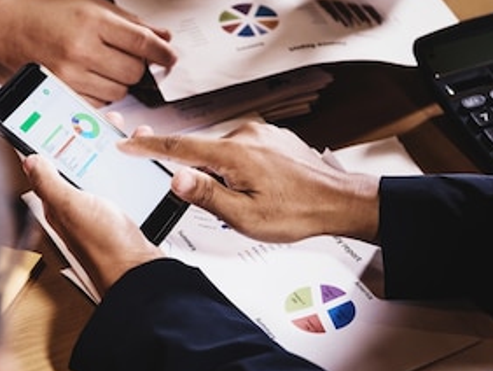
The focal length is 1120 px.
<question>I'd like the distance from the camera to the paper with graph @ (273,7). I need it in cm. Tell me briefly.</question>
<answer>Maybe 82.6cm.</answer>
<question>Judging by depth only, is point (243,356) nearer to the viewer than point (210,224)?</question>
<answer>Yes.</answer>
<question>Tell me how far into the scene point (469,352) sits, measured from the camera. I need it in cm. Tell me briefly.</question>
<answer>66.5cm or so.</answer>
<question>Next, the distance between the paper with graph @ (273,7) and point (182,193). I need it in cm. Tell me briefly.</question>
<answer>Looks like 19.7cm.</answer>
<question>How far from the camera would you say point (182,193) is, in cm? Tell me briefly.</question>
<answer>About 70.0cm from the camera.</answer>
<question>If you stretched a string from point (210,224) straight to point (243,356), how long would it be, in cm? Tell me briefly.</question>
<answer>Somewhere around 11.9cm.</answer>
